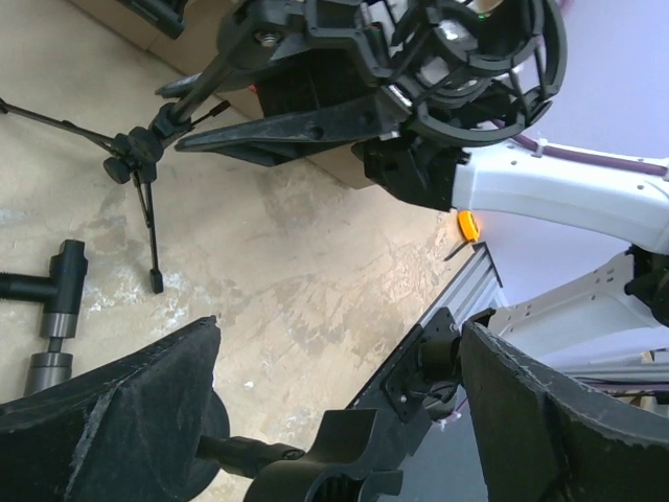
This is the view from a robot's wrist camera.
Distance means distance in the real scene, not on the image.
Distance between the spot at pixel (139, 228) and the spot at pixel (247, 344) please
Around 15.6cm.
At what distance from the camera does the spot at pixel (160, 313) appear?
Around 42.2cm.
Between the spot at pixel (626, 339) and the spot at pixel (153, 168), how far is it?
Around 80.8cm.
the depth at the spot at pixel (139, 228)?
Around 42.4cm.
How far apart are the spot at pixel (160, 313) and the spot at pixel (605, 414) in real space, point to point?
Around 40.7cm.
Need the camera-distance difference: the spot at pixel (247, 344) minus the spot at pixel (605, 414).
Around 40.5cm.
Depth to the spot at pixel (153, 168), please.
Around 37.7cm.
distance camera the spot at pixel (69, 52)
Around 41.3cm.
